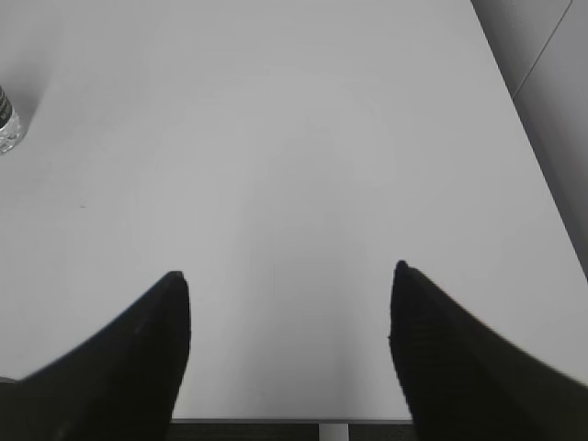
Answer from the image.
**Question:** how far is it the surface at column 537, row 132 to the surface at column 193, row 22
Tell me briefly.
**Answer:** ~43.2 centimetres

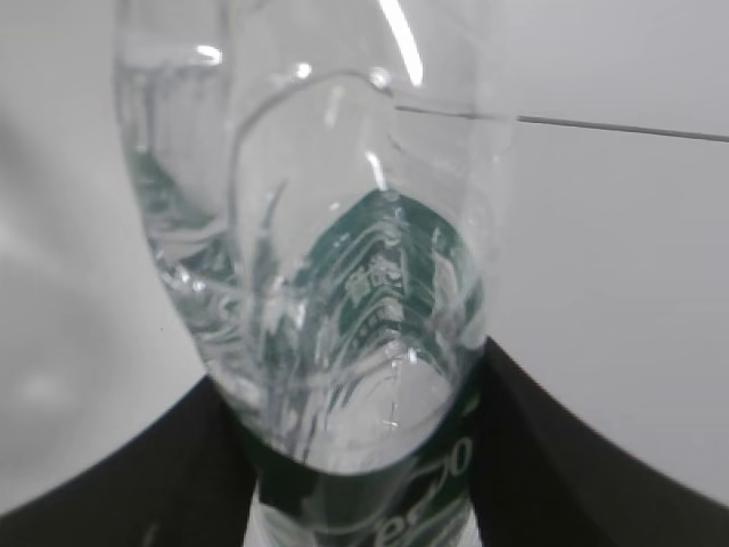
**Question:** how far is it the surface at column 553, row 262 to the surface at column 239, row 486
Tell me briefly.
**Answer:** ~39.2 centimetres

